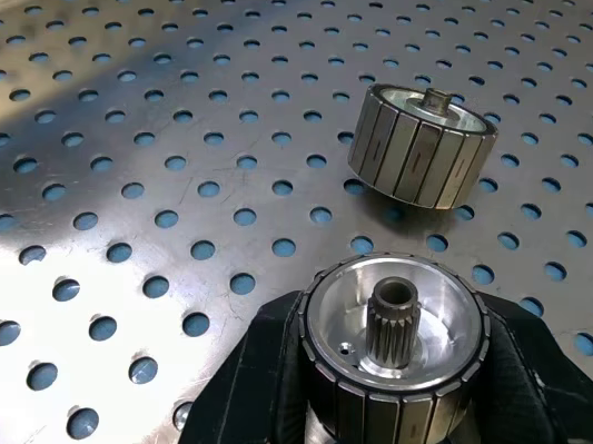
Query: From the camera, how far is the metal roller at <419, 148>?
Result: 0.11m
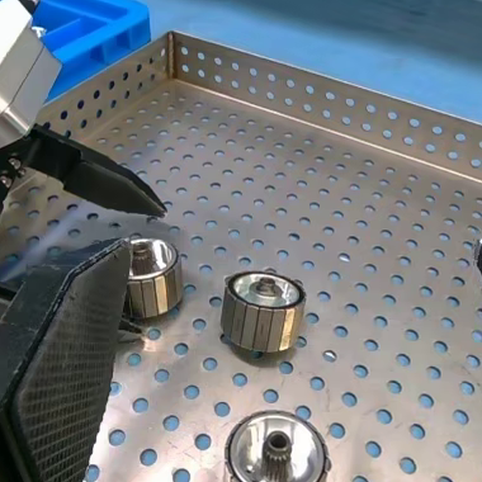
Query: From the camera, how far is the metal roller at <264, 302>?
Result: 0.21m
